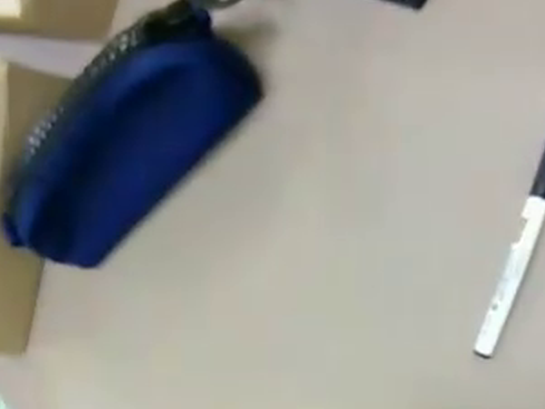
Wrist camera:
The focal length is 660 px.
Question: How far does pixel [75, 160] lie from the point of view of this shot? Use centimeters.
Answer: ~42.1 centimeters

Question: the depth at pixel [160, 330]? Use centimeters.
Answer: ~45.9 centimeters

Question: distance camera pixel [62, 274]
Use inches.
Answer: ~20.6 inches

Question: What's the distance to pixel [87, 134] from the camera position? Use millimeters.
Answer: ~408 millimeters

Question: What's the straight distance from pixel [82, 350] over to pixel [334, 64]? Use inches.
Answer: ~11.6 inches

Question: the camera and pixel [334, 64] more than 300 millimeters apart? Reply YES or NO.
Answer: YES

